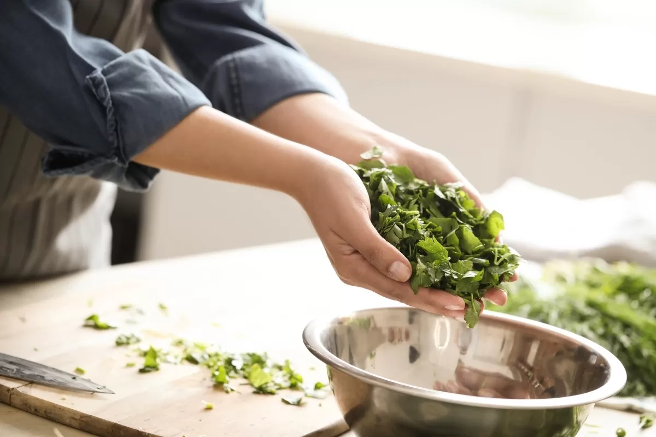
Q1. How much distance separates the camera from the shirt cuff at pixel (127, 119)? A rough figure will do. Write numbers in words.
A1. Forty-one inches

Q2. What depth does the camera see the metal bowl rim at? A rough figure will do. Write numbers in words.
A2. Thirty-four inches

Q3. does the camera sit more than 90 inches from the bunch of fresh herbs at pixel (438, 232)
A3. No

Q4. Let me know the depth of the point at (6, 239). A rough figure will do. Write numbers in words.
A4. Fifty-one inches

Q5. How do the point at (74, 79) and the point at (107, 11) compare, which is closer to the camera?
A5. The point at (74, 79)

